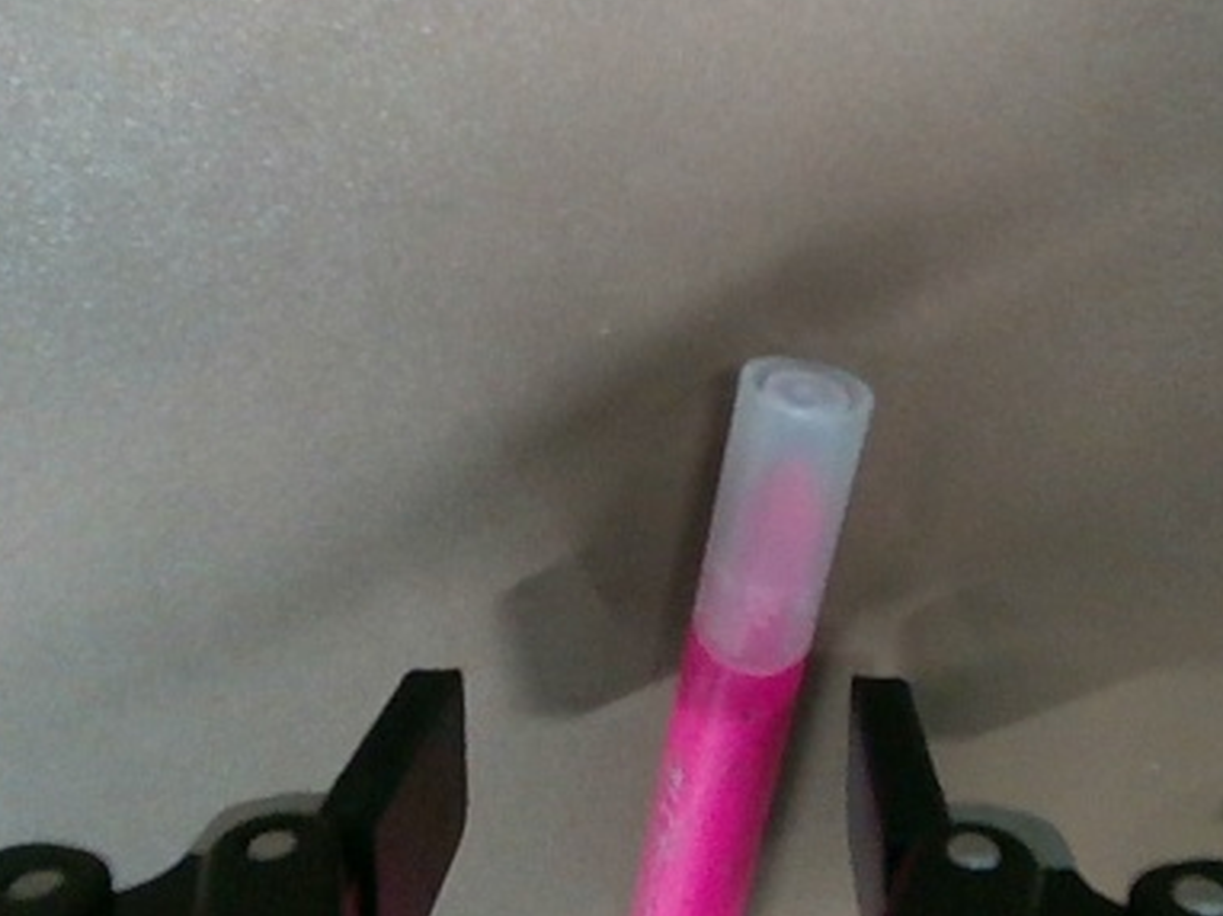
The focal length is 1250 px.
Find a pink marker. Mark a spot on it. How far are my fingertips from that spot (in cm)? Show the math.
Where the fingertips would meet: at (651, 790), depth ≈ 16.4 cm
Pink marker: at (801, 417), depth ≈ 14.4 cm
Forward = object depth - fingertip depth = 14.4 - 16.4 = -2.0 cm
Right of the fingertips ≈ 1.9 cm
Down from the fingertips ≈ -5.1 cm
Straight-line distance = √(forward² + right² + down²) = √((-2.0)² + 1.9² + (-5.1)²) = 5.8 cm
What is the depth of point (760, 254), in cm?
14.6
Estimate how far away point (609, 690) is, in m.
0.171
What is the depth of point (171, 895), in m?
0.116
